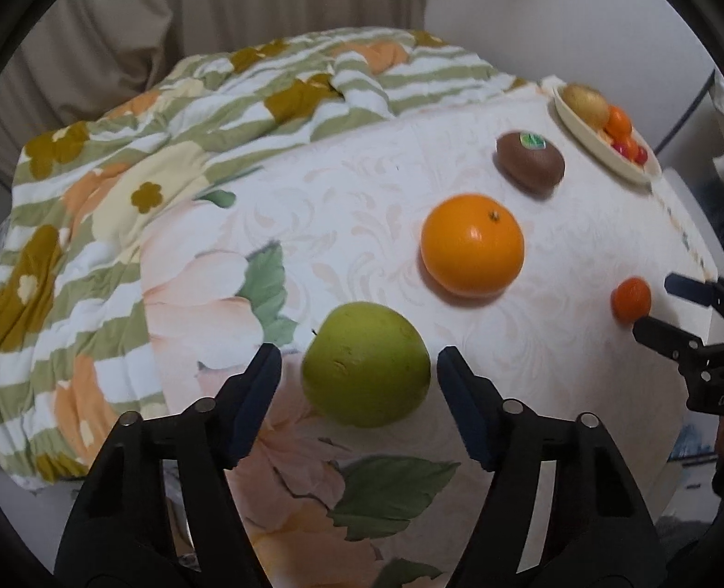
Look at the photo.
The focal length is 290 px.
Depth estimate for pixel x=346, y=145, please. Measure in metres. Looks like 0.211 metres.
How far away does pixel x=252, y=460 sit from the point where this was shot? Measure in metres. That's 0.123 metres.
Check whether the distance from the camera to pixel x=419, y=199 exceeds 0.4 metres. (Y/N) N
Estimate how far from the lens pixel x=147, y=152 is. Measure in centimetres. About 46.7 centimetres from the camera.
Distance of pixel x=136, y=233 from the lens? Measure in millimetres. Depth: 391 millimetres.
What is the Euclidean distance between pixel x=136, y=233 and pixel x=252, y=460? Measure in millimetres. Looks like 483 millimetres.
